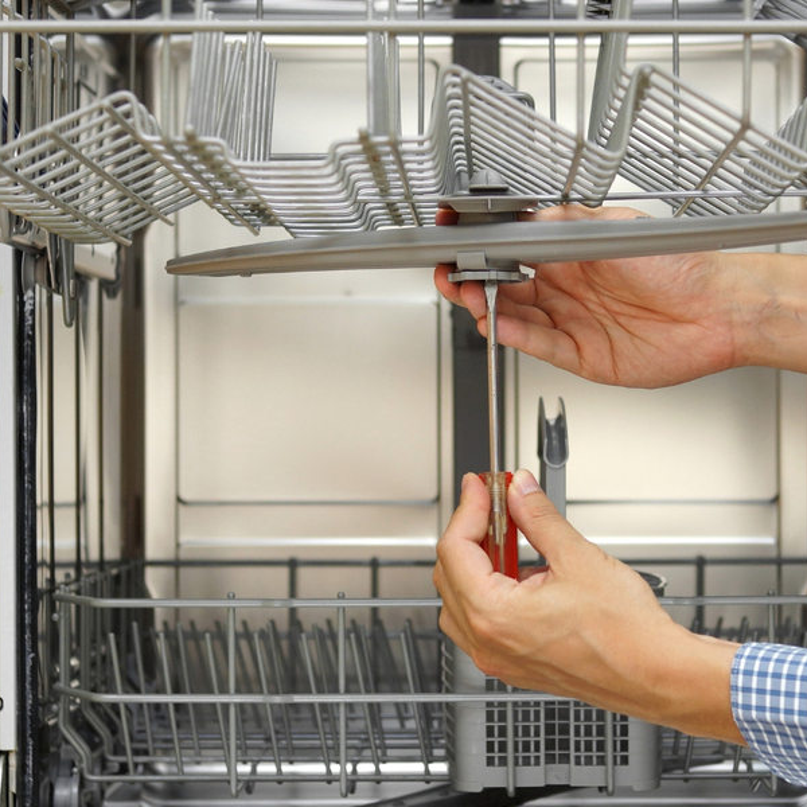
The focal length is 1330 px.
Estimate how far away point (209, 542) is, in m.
1.00
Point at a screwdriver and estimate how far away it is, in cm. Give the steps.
Pixel: (494, 476)
Edge pixels: (491, 280), (503, 573)
Size in the image = sqrt((503 - 491)**2 + (573 - 280)**2) = 293 px
Actual size ~ 14.9 cm
Depth = focal length * actual size / size in the image = 1330 * 14.9 / 293 = 67.6 cm
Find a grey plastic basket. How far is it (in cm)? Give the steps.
Pixel: (541, 740)
Edge pixels: (445, 718), (661, 765)
Size in the image = sqrt((661 - 445)**2 + (765 - 718)**2) = 221 px
Actual size ~ 13.6 cm
Depth = focal length * actual size / size in the image = 1330 * 13.6 / 221 = 81.8 cm
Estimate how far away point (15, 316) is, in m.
0.75
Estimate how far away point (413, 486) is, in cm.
100.7
